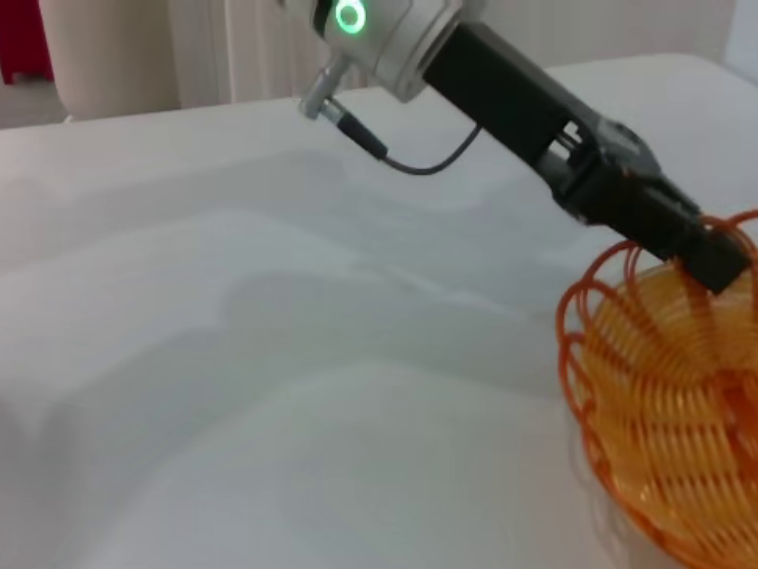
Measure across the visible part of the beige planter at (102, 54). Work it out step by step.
True span ≈ 27.4 cm
Opposite edges: (54, 61), (172, 46)
Span in pixels = √((172 − 54)² + (61 − 46)²) = 119 px
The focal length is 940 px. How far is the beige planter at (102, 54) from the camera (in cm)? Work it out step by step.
Depth = focal length × true span / span in pixels = 940 × 27.4 / 119 = 216.4 cm
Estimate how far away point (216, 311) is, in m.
0.47
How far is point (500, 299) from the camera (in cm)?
46.5
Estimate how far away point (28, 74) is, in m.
2.76
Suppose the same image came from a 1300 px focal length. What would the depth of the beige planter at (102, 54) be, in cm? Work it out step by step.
Depth = focal length × true span / span in pixels = 1300 × 27.4 / 119 = 299.3 cm
